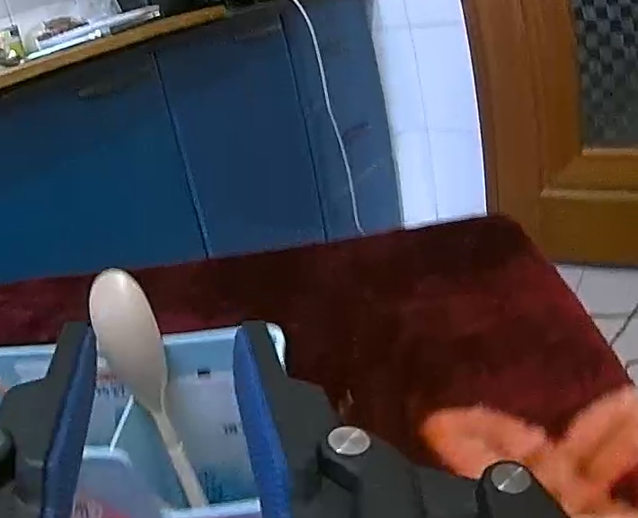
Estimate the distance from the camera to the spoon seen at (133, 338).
8.2 in.
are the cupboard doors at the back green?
No, the cupboard doors at the back are blue.
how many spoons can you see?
There is one spoon.
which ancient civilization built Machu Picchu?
Machu Picchu was built by the Inca in the 15th century.
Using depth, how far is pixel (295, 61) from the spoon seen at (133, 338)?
44.1 in.
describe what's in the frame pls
A gripper with blue-lined fingers is around a pale spoon over a light blue container, on a dark red cloth with an orange pattern, with blue cupboards and a brown door behind.
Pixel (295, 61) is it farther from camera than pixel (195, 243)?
Yes.
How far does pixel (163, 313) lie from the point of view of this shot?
17.0 in.
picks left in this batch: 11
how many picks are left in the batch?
There are 11 picks left in the batch.
